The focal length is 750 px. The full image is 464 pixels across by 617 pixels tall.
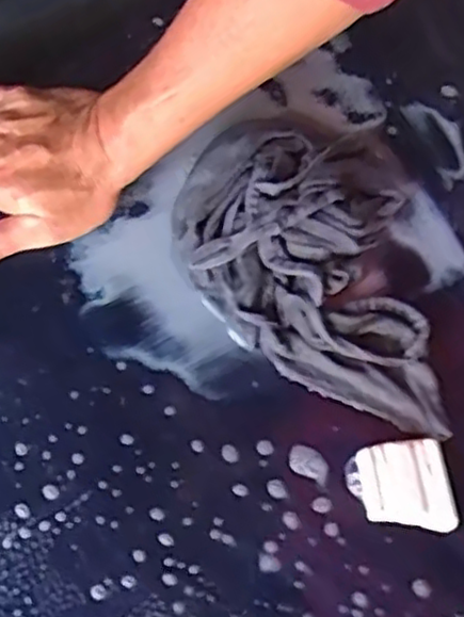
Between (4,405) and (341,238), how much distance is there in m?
0.23

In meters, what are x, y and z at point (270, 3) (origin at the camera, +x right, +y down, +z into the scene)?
(0.020, -0.158, 0.380)

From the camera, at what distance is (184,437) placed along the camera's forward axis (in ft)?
1.53

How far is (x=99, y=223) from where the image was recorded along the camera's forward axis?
0.48 m

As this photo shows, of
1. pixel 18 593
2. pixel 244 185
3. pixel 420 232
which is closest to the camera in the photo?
pixel 18 593

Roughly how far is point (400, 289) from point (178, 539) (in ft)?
0.72

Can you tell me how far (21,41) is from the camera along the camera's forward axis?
1.800 ft

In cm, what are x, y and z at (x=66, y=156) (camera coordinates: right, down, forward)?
(-10.4, -9.6, 46.3)

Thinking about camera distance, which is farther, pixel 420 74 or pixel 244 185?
pixel 420 74

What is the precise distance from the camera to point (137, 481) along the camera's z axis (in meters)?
0.46

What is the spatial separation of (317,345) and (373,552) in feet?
0.41

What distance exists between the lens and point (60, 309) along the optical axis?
477mm

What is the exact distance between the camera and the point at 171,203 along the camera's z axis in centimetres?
50.2

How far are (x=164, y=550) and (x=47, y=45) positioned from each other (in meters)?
0.37

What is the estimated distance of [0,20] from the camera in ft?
1.74

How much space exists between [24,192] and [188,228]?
104mm

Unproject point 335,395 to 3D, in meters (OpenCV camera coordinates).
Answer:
(0.065, 0.055, 0.488)

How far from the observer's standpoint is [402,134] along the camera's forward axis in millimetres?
553

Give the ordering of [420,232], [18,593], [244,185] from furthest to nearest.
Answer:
[420,232] → [244,185] → [18,593]

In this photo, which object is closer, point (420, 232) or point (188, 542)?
point (188, 542)

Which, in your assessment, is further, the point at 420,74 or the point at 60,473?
the point at 420,74

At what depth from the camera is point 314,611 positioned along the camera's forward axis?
453mm

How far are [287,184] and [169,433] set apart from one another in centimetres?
17.1
